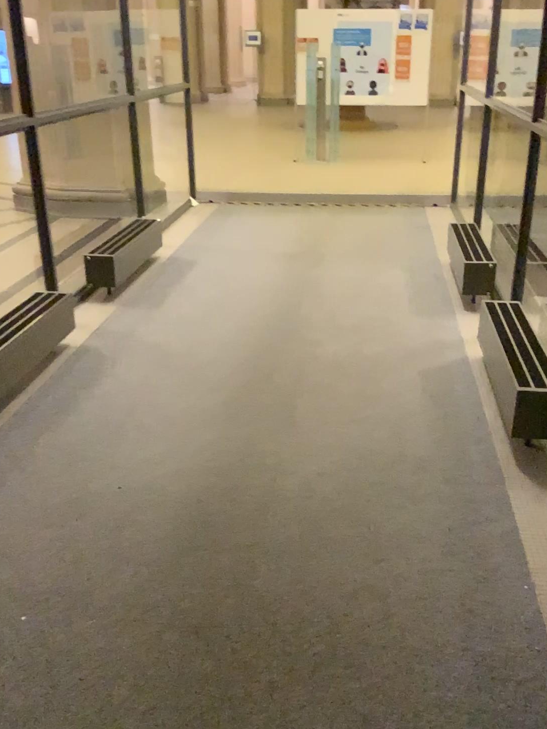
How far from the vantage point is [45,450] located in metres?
3.31

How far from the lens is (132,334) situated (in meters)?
4.56

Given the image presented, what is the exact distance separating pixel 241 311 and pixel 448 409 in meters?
1.69

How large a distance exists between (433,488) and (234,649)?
1.10m

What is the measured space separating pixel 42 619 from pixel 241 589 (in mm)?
582

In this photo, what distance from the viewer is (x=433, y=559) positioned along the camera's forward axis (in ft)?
8.36

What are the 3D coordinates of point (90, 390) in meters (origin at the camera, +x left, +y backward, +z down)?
(0.87, -3.87, 0.13)

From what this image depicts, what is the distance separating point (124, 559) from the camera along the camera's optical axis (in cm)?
258

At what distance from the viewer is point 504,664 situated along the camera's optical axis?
6.88 ft

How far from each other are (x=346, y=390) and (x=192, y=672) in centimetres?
192

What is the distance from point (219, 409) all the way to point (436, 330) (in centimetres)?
152

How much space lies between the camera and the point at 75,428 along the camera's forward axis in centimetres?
350

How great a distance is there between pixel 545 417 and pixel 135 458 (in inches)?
64.5

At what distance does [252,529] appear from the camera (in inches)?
108

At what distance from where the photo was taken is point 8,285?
15.7 ft

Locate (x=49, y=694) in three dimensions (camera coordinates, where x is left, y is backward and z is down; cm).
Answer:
(57, -204, 84)

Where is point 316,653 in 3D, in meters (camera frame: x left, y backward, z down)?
(-0.12, -2.16, 0.79)

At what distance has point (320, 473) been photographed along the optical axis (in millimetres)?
3078
